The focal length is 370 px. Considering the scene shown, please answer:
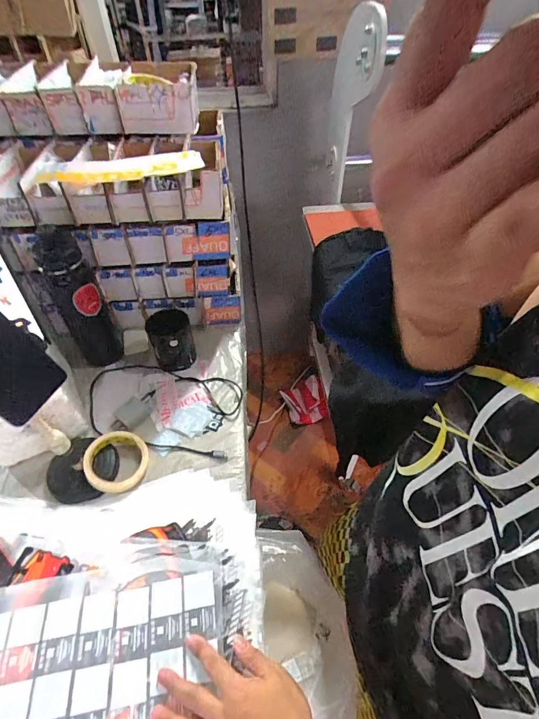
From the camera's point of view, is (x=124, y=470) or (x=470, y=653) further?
(x=124, y=470)

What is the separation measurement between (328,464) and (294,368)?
488 mm

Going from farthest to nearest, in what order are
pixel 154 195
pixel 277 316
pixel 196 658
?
pixel 277 316 → pixel 154 195 → pixel 196 658

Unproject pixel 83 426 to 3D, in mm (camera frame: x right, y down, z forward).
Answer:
(-316, 114, 625)

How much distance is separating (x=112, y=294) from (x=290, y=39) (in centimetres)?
73.2

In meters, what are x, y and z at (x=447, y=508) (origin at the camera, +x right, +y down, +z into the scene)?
(0.137, 0.115, 0.284)

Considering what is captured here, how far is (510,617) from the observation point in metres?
0.204

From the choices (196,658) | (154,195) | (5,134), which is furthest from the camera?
(5,134)

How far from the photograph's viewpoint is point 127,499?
0.568 m

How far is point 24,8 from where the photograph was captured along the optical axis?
2.406 feet

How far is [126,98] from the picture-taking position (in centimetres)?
64.9

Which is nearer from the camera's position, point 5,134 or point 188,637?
point 188,637

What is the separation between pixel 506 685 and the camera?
0.697ft

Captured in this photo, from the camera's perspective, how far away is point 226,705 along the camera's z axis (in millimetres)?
367

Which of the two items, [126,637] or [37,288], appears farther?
[37,288]

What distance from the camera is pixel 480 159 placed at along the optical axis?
4.46 inches

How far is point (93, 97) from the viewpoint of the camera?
635mm

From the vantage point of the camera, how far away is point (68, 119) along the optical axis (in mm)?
666

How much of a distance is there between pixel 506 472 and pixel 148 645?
1.460 feet

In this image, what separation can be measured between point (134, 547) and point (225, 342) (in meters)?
0.412

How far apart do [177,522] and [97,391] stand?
319 mm

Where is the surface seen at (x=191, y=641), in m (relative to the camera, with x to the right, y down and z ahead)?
(-0.092, 0.332, 0.433)

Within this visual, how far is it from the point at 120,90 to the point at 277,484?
120.6 centimetres
